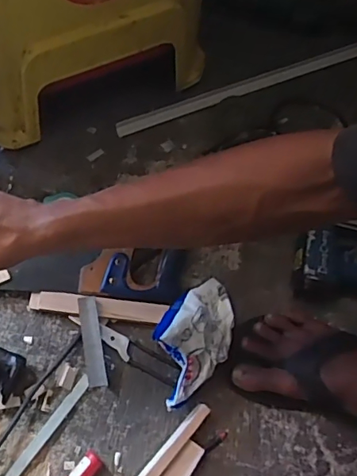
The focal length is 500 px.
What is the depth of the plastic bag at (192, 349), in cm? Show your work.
Edge pixels: (215, 278), (170, 410)
Real size ≈ 17.4 cm
Size in pixels = √((215 − 170)² + (410 − 278)²) = 139 px
Distance = focal length × real size ÷ size in pixels = 500 × 17.4 ÷ 139 = 62.6 cm
